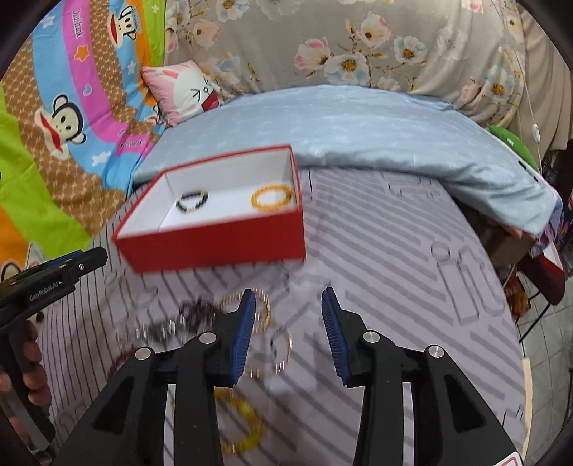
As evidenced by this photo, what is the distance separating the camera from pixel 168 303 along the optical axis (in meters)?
0.215

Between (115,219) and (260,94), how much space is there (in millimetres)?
924

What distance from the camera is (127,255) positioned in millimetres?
222

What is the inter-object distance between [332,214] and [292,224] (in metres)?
0.101

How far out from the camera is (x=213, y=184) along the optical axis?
0.364 metres

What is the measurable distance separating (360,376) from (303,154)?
1.221ft

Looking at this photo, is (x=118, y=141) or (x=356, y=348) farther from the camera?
(x=118, y=141)

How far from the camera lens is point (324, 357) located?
0.162m

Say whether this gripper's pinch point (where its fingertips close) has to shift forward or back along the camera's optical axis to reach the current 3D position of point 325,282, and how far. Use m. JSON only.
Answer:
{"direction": "forward", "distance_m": 0.086}

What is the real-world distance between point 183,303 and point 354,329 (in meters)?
0.193

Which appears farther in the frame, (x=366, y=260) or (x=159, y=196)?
(x=159, y=196)

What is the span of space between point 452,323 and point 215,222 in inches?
9.67

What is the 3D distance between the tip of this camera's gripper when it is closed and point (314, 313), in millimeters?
74

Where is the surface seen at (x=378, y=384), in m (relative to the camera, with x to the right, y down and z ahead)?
(0.027, 0.043, 0.052)

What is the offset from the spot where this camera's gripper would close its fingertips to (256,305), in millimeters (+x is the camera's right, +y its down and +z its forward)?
(-31, 25, 77)

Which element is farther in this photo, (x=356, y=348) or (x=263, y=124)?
(x=263, y=124)

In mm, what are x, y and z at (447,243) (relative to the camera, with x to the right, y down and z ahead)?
(200, 3, 225)

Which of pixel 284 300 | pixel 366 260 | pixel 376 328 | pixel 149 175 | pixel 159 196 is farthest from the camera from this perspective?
pixel 149 175

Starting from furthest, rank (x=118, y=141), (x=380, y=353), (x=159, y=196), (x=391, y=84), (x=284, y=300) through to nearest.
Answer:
1. (x=391, y=84)
2. (x=118, y=141)
3. (x=159, y=196)
4. (x=284, y=300)
5. (x=380, y=353)

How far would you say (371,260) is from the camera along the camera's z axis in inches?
8.91

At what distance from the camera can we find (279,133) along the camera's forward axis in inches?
18.58

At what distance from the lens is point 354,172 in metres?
0.365

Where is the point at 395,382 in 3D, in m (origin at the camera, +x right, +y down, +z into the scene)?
(0.033, 0.043, 0.052)

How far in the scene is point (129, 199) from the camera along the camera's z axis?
42.0 cm

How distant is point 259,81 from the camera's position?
0.920 metres

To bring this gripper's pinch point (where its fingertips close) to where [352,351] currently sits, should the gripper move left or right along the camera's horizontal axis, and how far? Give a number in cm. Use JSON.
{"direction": "right", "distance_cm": 2.2}

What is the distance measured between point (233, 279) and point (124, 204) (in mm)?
392
